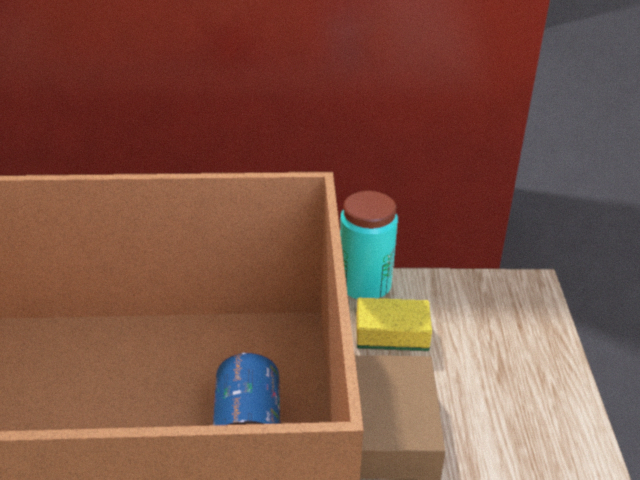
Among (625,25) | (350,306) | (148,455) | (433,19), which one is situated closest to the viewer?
(148,455)

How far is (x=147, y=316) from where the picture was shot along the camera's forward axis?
114.2 cm

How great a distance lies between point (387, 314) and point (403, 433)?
8.18 inches

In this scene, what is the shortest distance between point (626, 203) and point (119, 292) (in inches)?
72.47

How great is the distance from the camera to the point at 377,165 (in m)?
1.50

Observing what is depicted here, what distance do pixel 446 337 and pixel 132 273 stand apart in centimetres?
41.7

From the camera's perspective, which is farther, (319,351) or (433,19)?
(433,19)

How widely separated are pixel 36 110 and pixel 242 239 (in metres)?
0.55

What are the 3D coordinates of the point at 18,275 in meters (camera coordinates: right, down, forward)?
(-0.384, 0.045, 1.091)

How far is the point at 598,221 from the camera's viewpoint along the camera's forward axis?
96.56 inches

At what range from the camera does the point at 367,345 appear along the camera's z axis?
3.614 ft

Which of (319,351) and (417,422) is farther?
(319,351)

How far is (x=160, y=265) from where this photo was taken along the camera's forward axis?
109.3 centimetres

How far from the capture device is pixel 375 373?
100.2 centimetres

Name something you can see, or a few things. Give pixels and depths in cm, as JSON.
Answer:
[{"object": "jar", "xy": [368, 243], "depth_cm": 111.4}, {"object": "sponge", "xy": [393, 324], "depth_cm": 109.0}]

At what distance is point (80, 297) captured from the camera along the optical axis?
3.668ft

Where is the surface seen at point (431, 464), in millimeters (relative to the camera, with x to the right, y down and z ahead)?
(121, 243, 926)

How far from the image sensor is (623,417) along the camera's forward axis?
6.119 feet
